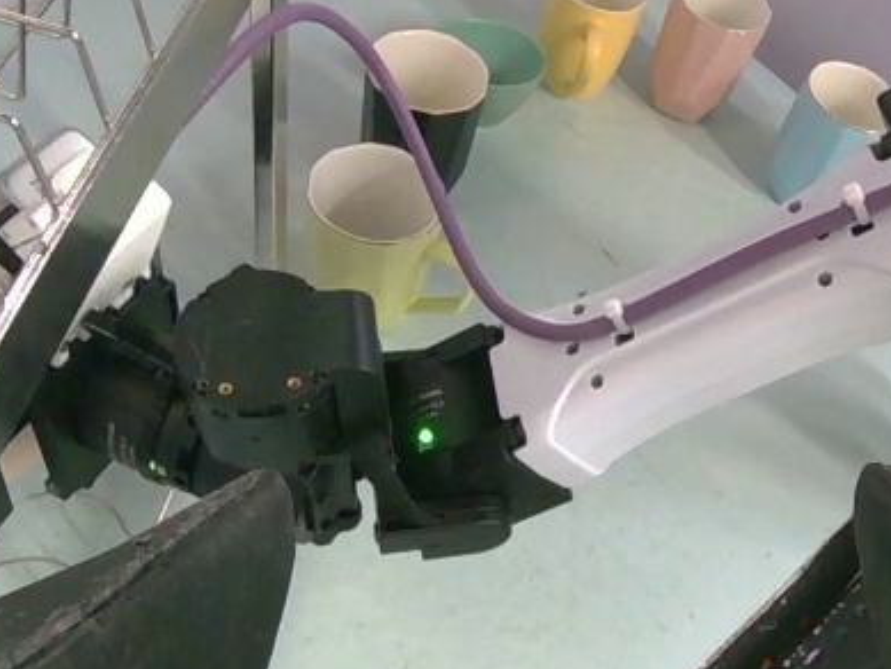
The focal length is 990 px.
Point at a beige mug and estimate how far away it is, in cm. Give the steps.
Pixel: (381, 246)
Edge pixels: (334, 149), (403, 314)
Size in pixels = √((403 - 334)² + (314 - 149)²) = 179 px
Actual size ≈ 11.2 cm
Depth = focal length · actual size / size in pixels = 990 · 11.2 / 179 = 61.9 cm
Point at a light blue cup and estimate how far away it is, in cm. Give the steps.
Pixel: (832, 122)
Edge pixels: (772, 154), (881, 78)
Size in pixels = √((881 - 772)² + (154 - 78)²) = 133 px
Actual size ≈ 10.7 cm
Depth = focal length · actual size / size in pixels = 990 · 10.7 / 133 = 79.6 cm
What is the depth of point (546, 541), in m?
0.619
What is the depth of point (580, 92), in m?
0.856
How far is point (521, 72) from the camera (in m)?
0.806
